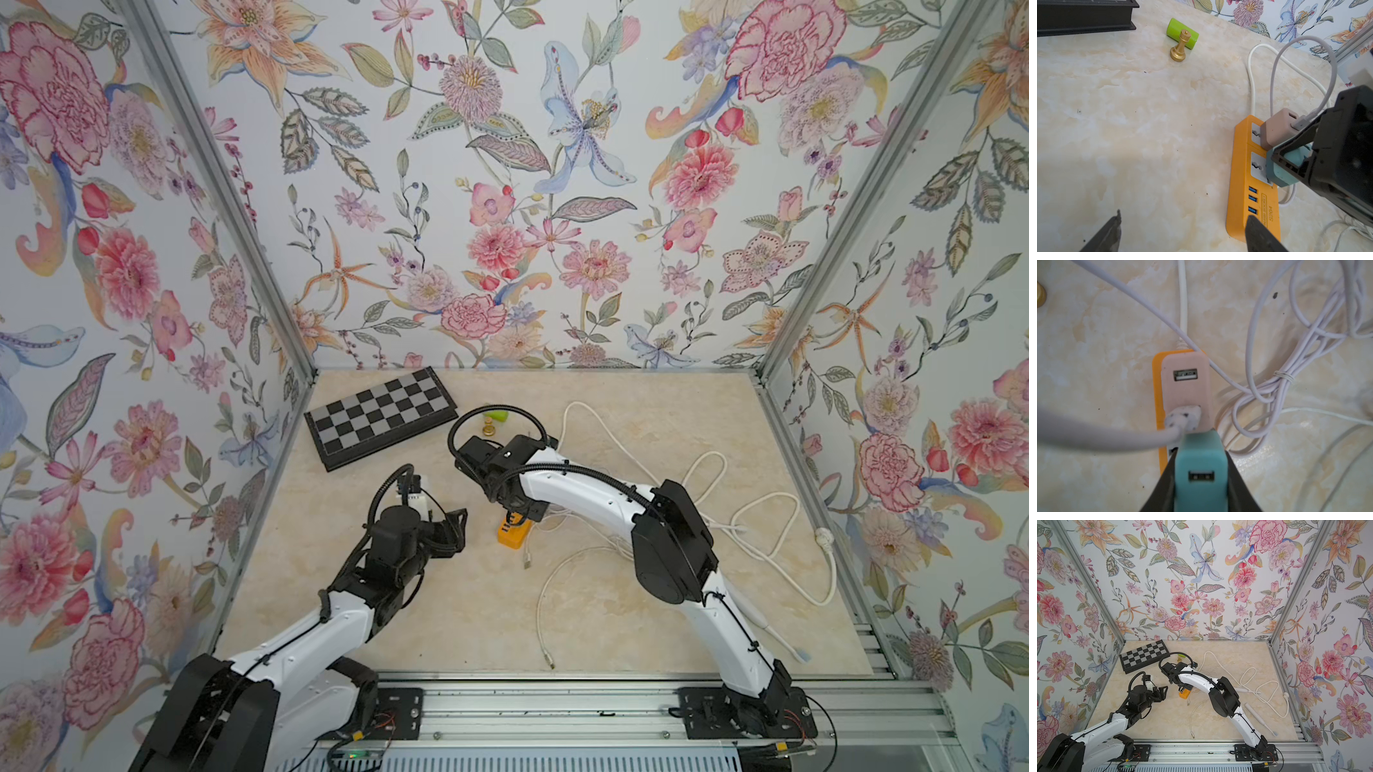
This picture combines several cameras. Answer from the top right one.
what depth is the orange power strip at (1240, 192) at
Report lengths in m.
0.197 metres
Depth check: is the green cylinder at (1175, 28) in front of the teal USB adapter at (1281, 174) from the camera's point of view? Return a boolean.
false
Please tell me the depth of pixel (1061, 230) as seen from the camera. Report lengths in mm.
124 millimetres
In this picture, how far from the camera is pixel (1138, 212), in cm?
15.8 centimetres
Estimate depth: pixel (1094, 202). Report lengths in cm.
14.4 centimetres
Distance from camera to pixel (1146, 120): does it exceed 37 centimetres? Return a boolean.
false
